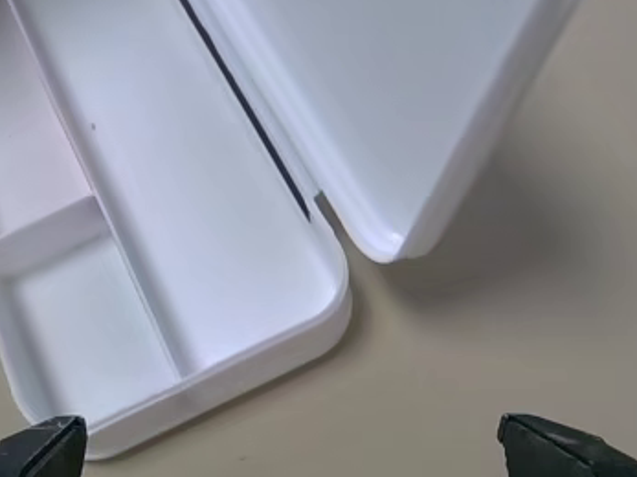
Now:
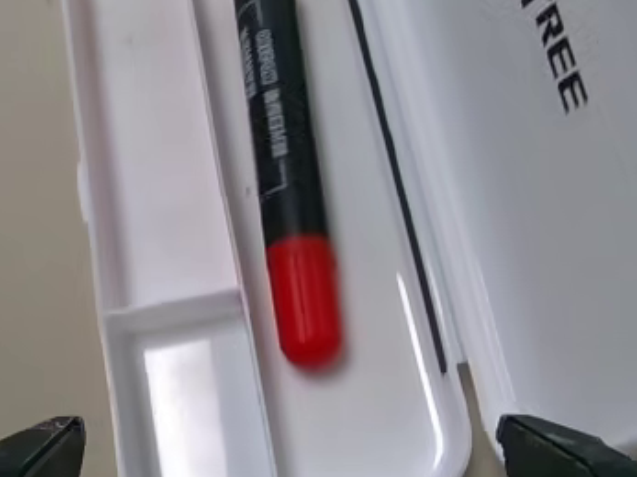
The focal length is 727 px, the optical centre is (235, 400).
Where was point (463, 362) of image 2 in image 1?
[319, 194]
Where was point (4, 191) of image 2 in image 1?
out of view
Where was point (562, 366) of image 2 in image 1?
[394, 131]
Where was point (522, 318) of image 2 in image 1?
[353, 116]
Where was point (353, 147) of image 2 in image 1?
[178, 50]
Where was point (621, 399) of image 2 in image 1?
[442, 118]
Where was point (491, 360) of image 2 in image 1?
[342, 174]
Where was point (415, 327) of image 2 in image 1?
[272, 182]
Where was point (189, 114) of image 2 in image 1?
[22, 68]
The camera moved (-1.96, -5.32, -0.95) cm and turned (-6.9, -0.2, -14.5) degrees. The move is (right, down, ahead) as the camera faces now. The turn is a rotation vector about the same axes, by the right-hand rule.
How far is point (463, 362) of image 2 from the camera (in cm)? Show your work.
Same point in image 1: (319, 194)
Lens distortion: small
Without the rotation = (319, 194) rotated by (6.9, 0.2, 14.5) degrees = (387, 126)
Shift in y = 126 - 362 = -236 px
Pixels from centre = 126 - 400 = -274 px
Depth = (focal length * move down - pixels from centre * move ahead) / shift = (727 * (-5.32) - (-274) * (-0.95)) / (-236) = (-3867.64 - 260.3) / (-236) = -4127.94 / (-236) = 17.5 cm
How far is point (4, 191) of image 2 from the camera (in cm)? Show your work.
Same point in image 1: out of view, so can't triangulate
Depth by eye ~ 21.2 cm
